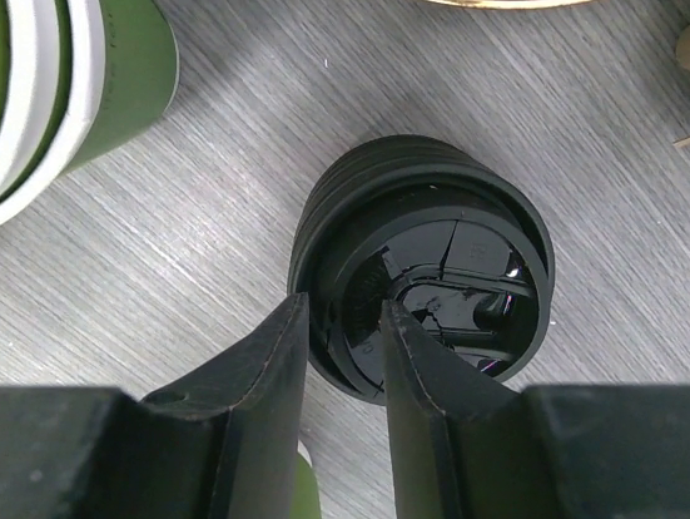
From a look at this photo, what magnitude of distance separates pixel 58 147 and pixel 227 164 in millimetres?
112

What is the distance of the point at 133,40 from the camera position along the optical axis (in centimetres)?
12.3

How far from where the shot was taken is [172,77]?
0.562 feet

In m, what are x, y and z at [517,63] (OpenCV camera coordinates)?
(0.069, -0.078, 0.192)

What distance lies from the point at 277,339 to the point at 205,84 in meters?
0.13

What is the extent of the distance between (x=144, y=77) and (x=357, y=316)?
92 mm

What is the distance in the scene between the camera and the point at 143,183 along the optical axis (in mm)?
201

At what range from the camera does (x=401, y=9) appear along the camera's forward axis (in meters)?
0.18

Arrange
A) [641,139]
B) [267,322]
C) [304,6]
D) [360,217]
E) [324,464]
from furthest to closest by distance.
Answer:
[324,464] > [641,139] > [304,6] > [360,217] > [267,322]

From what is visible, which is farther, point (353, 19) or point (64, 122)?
point (353, 19)

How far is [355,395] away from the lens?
6.59 inches

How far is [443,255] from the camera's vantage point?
14.7cm

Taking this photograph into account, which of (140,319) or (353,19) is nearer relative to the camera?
(353,19)

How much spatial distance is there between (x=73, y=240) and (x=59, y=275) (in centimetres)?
1.8

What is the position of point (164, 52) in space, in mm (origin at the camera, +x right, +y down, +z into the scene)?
(-58, -67, 157)

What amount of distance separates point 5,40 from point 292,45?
130mm

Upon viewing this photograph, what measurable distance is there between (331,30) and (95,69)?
11.6 cm

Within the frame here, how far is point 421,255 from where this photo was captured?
14.6 centimetres

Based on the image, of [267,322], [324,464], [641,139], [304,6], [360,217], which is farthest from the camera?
[324,464]

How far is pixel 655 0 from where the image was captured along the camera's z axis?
0.614 feet

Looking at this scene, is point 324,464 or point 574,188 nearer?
point 574,188

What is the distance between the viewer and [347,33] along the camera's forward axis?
0.19 meters

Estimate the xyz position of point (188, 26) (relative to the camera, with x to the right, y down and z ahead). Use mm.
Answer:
(-59, -88, 183)
